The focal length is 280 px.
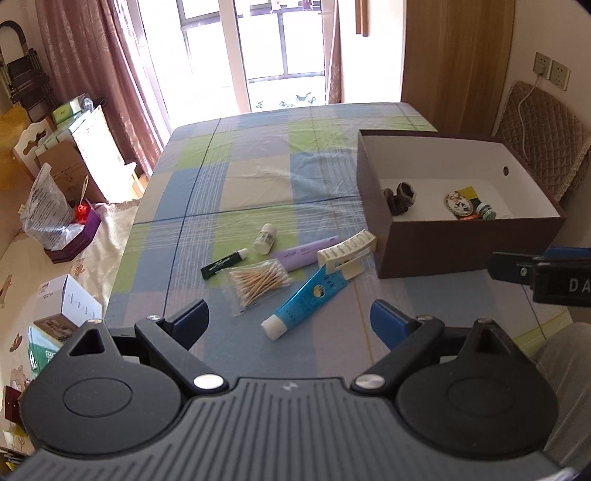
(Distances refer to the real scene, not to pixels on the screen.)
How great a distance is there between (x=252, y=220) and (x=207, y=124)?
1.600ft

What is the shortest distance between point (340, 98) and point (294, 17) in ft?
6.080

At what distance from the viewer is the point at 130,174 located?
4.476 ft

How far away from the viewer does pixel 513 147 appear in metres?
0.741

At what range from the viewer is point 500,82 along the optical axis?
739mm

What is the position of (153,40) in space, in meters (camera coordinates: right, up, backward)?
(-0.974, 1.395, -1.408)

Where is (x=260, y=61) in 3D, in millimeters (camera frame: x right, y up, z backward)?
(-351, 2048, -2748)

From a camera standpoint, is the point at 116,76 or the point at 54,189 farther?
the point at 116,76

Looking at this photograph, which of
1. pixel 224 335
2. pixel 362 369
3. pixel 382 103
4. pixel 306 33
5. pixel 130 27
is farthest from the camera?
pixel 306 33

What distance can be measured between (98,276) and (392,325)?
3.212 feet

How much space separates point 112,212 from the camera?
39.38 inches

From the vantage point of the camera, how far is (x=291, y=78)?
295.8cm

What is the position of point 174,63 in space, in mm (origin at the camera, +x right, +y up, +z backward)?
(-889, 1335, -1687)

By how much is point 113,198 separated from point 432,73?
148.0 cm

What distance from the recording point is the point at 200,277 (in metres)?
0.425

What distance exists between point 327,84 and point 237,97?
0.635 m

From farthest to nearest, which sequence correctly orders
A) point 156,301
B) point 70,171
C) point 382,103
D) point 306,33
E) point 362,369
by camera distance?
point 306,33, point 70,171, point 382,103, point 156,301, point 362,369

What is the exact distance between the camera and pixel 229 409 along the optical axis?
5.1cm

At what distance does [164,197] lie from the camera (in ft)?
1.882

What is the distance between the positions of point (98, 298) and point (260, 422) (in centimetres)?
92.4

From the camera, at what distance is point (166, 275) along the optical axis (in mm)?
433

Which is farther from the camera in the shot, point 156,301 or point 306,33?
point 306,33

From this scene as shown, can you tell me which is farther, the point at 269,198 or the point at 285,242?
the point at 269,198
